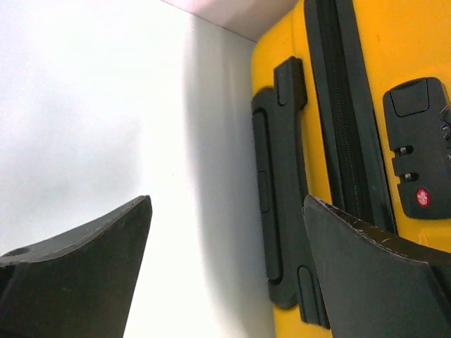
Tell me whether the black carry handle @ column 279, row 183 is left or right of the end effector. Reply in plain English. The black carry handle @ column 279, row 183 is positioned to the gripper's right.
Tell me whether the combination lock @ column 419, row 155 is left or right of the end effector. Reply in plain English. The combination lock @ column 419, row 155 is positioned to the gripper's right.
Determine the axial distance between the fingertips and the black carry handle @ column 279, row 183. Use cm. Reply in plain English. For the fingertips to be even with the black carry handle @ column 279, row 183, the arm must advance 5.5 cm.
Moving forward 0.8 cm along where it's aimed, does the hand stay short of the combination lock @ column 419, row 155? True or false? True.
